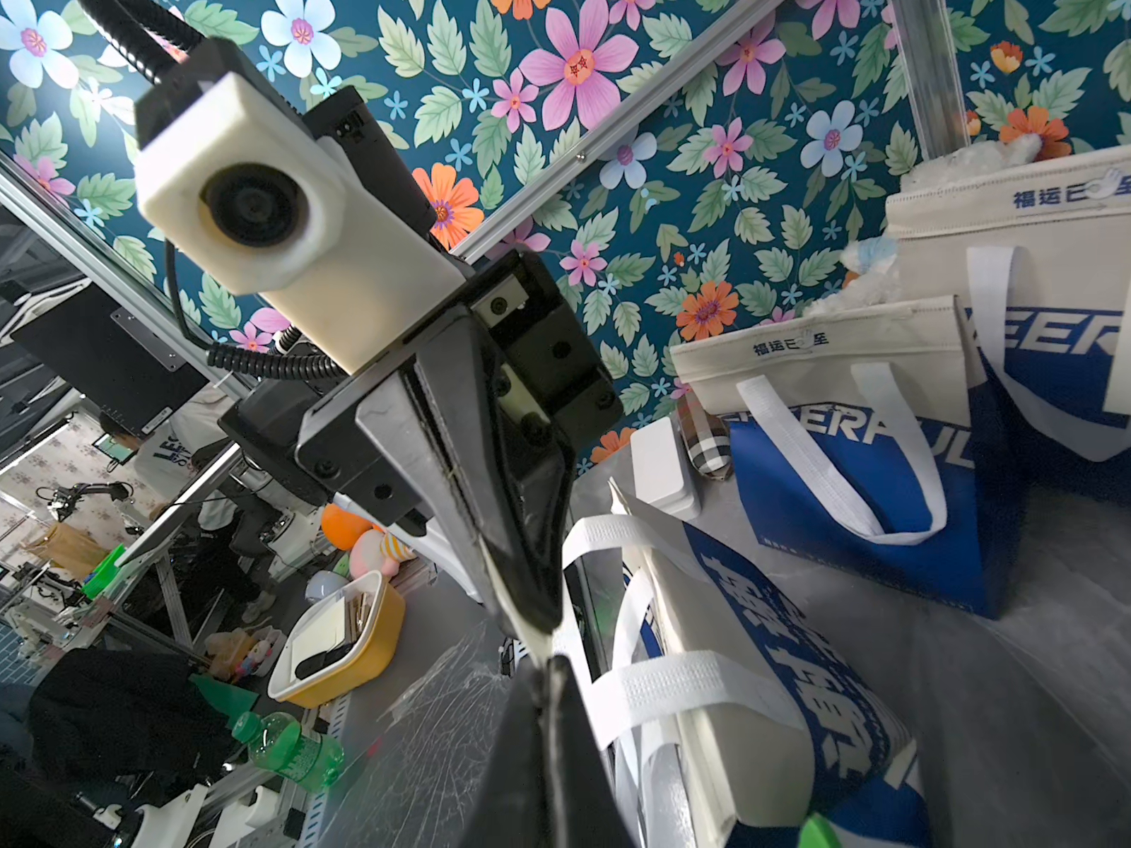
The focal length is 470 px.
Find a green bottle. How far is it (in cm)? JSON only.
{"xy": [290, 752], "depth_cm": 65.3}
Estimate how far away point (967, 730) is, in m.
0.340
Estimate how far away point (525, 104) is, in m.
0.628
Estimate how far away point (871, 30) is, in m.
0.617
